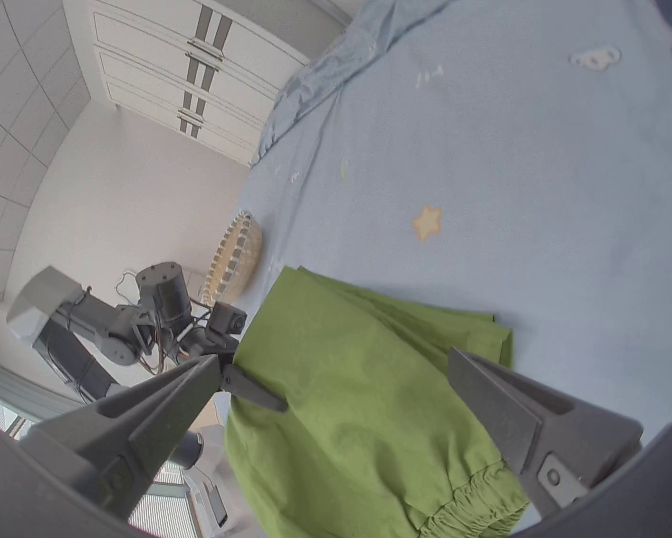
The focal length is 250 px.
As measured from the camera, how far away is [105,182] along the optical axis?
2.304m

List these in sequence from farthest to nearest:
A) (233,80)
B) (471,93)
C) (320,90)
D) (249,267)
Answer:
(233,80)
(320,90)
(249,267)
(471,93)

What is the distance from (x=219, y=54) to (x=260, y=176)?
2.976ft

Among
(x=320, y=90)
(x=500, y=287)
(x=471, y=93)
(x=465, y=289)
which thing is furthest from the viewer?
(x=320, y=90)

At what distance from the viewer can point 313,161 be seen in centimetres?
52.8

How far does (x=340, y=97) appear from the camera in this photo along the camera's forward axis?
1.752ft

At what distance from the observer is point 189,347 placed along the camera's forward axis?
24.1 centimetres

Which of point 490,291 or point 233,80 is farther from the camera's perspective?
point 233,80

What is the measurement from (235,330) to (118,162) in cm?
370.0

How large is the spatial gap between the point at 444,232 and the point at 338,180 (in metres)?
0.244

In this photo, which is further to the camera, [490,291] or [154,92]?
[154,92]

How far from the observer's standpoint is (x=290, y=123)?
81.5cm

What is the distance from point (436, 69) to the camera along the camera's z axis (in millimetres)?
275

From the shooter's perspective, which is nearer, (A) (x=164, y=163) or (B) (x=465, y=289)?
(B) (x=465, y=289)

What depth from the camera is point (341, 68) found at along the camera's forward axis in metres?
0.536

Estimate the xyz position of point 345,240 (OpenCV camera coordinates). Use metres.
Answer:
(0.013, -0.039, 0.335)

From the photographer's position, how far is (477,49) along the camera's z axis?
8.53 inches

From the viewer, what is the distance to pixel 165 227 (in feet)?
8.985

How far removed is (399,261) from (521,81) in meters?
0.229

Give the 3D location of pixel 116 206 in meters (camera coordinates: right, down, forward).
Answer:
(-2.847, -0.721, 2.423)

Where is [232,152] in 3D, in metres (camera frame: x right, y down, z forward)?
(-1.026, -1.133, 2.140)

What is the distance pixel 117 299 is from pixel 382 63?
3761mm

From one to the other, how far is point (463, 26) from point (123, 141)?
3879 mm
